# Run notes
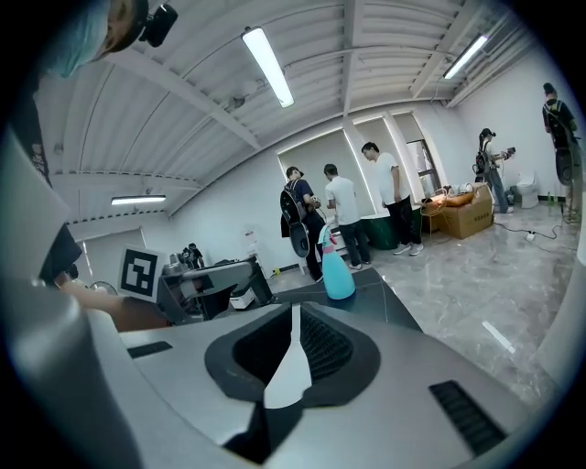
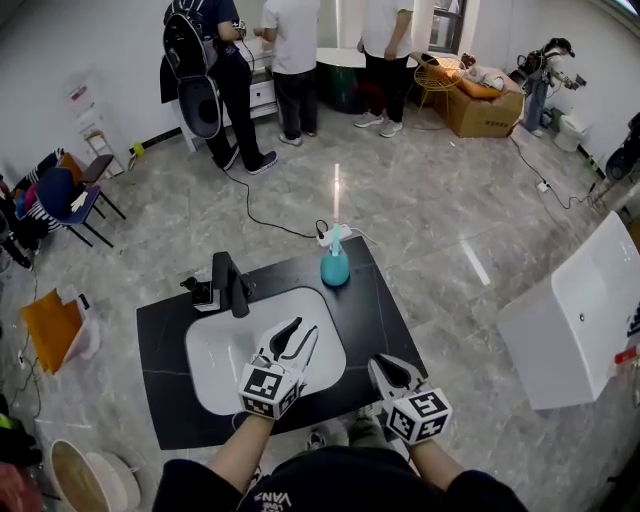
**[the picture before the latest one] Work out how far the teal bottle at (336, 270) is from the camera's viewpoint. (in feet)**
1.2

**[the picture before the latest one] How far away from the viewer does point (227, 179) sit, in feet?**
10.3

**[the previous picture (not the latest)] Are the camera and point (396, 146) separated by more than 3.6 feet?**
Yep.

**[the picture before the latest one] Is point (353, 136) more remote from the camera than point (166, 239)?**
Nope.

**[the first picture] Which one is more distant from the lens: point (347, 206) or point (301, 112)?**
point (301, 112)

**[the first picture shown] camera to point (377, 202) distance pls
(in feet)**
8.6

